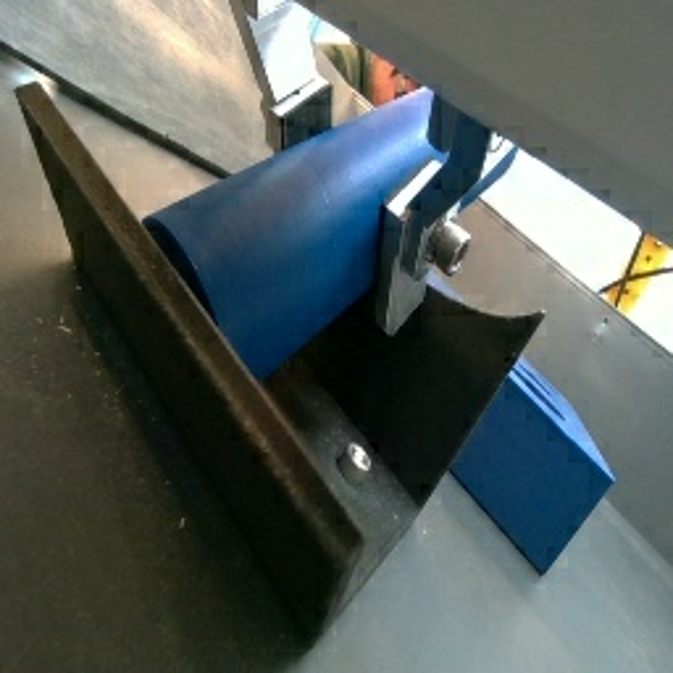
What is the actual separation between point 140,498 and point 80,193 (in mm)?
55

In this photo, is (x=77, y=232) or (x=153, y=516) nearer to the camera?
(x=153, y=516)

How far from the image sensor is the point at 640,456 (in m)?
0.466

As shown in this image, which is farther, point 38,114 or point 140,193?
point 140,193

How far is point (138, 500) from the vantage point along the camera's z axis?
0.293 ft

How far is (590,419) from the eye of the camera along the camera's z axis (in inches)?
19.24

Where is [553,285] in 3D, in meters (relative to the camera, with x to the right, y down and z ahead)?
(0.291, -0.050, 0.528)

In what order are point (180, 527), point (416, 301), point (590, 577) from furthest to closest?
point (590, 577)
point (416, 301)
point (180, 527)

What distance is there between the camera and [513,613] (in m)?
0.159

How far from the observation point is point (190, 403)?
9.2 centimetres

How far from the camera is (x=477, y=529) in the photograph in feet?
0.629

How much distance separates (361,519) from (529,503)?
12.3 centimetres

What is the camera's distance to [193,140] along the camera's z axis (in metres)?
0.335

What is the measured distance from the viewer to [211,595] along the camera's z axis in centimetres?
8.5

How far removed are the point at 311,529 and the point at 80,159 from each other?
0.084 meters

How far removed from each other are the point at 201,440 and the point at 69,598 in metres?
0.034

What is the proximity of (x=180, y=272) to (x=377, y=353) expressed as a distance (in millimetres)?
86

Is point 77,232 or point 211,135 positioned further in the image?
point 211,135

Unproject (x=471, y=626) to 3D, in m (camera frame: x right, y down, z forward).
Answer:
(0.047, 0.072, 0.135)

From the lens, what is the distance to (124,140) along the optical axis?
0.866 ft

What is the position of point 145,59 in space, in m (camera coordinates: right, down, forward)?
(-0.135, -0.154, 0.301)

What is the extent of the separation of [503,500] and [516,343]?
0.098 metres

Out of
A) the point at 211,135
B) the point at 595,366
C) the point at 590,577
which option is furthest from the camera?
the point at 595,366
